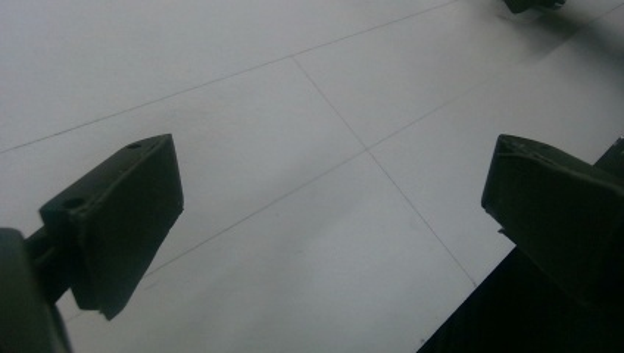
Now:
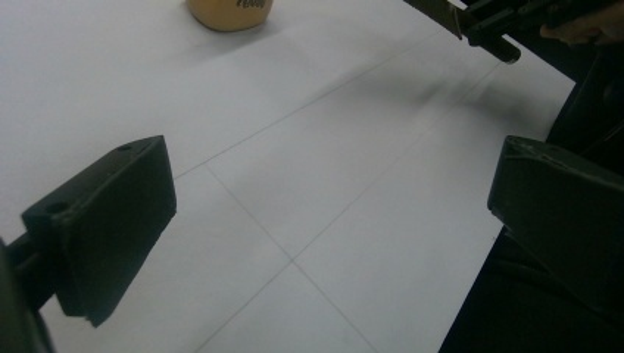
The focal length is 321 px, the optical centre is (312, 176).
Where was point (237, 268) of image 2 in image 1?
[315, 145]
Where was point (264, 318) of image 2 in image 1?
[336, 190]
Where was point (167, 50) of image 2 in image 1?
out of view
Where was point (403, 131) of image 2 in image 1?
[489, 60]
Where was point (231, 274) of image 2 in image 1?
[310, 149]
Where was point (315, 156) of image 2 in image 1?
[396, 67]
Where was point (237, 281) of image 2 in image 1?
[315, 156]
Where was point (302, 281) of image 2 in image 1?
[374, 169]
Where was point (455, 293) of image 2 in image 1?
hidden
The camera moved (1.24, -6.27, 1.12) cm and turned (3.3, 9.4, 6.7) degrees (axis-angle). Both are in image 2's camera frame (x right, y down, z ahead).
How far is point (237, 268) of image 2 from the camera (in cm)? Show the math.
Same point in image 1: (315, 145)
Lens distortion: small
Corrected for the turn = (315, 145) rotated by (-3.3, -9.4, -6.7) degrees = (260, 166)
Parallax in y = 166 - 268 = -102 px
Pixels from centre = 166 - 176 = -10 px
Depth = (focal length * move down - pixels from centre * move ahead) / parallax = (321 * (-6.27) - (-10) * 1.12) / (-102) = (-2012.67 - (-11.2)) / (-102) = -2001.47 / (-102) = 19.6 cm
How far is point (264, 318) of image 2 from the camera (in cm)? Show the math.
Same point in image 1: (336, 190)
Lens distortion: small
Corrected for the turn = (336, 190) rotated by (-3.3, -9.4, -6.7) degrees = (286, 209)
Parallax in y = 209 - 318 = -109 px
Pixels from centre = 209 - 176 = 33 px
Depth = (focal length * move down - pixels from centre * move ahead) / parallax = (321 * (-6.27) - 33 * 1.12) / (-109) = (-2012.67 - 36.96) / (-109) = -2049.63 / (-109) = 18.8 cm
